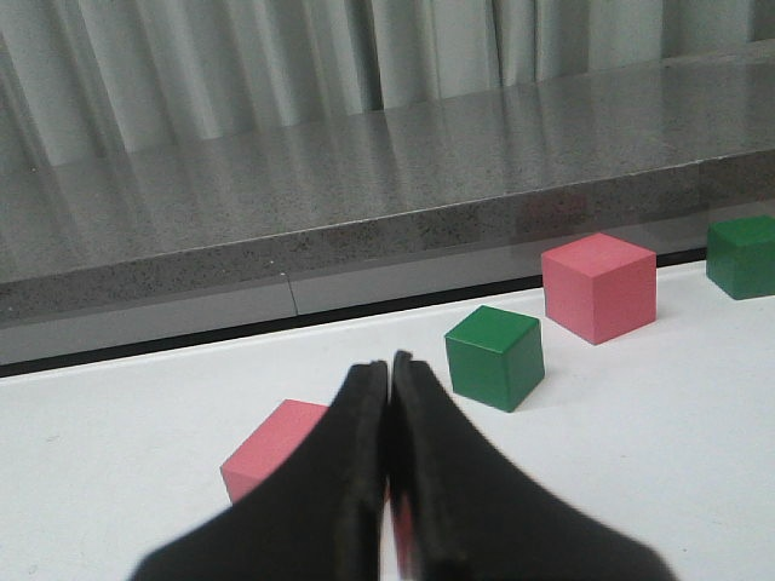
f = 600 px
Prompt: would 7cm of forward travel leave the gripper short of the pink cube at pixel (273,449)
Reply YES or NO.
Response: YES.

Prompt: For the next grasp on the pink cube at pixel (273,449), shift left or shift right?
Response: Left.

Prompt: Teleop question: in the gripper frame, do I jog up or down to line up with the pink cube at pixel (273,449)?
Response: Down.

